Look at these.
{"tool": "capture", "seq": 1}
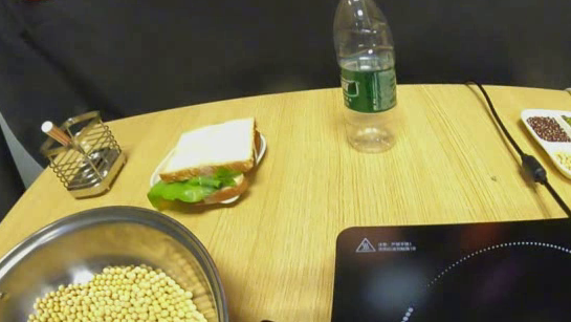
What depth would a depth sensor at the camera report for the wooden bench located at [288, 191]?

Roughly 35.9 centimetres.

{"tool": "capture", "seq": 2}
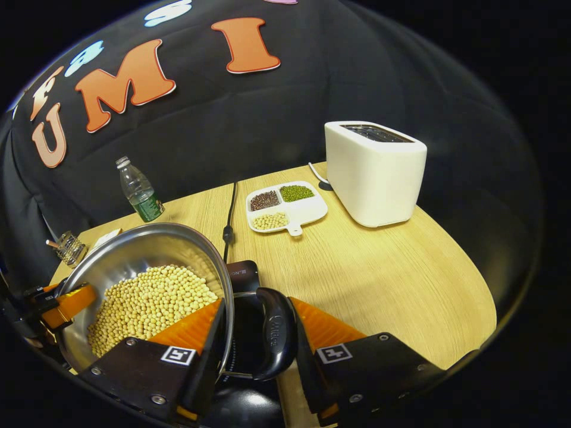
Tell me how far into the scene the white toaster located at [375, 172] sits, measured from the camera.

Approximately 22.8 centimetres.

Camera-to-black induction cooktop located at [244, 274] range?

Estimated at 20.6 centimetres.

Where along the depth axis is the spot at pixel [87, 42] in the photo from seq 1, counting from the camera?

It's roughly 53.8 centimetres from the lens.

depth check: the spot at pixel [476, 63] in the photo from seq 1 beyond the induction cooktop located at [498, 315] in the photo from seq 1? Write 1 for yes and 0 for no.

1

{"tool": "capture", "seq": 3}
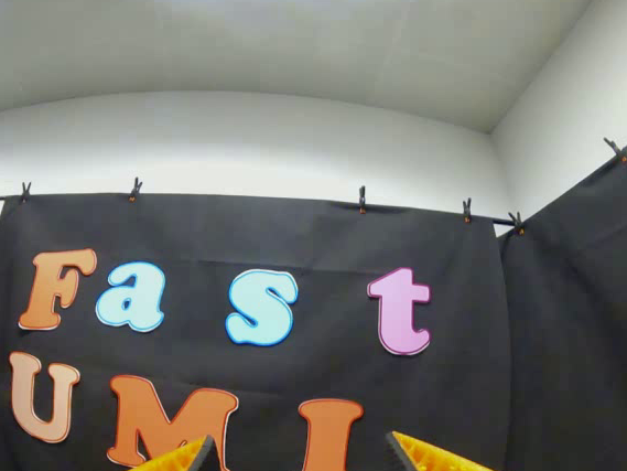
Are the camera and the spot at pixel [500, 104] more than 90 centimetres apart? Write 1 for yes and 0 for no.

1

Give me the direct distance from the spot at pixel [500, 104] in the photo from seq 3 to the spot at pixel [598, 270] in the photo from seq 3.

They're about 157.9 centimetres apart.

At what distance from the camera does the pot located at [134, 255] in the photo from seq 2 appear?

I'd say 18.7 centimetres.

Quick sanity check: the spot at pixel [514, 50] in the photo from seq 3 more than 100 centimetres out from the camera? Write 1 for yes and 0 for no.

1

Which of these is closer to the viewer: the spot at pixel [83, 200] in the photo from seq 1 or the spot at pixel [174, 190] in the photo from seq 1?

the spot at pixel [174, 190] in the photo from seq 1

